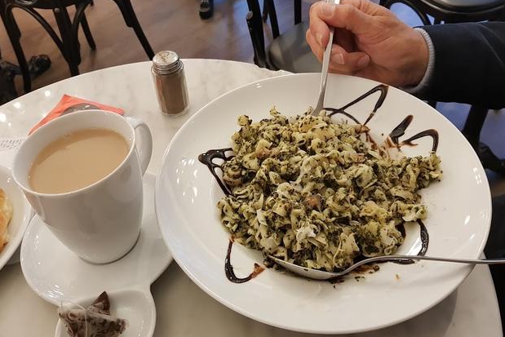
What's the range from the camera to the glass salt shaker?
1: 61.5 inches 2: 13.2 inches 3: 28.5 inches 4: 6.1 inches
3
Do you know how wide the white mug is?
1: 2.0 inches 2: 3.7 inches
2
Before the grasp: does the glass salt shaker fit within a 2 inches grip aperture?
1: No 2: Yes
2
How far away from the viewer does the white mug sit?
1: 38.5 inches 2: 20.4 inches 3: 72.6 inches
2
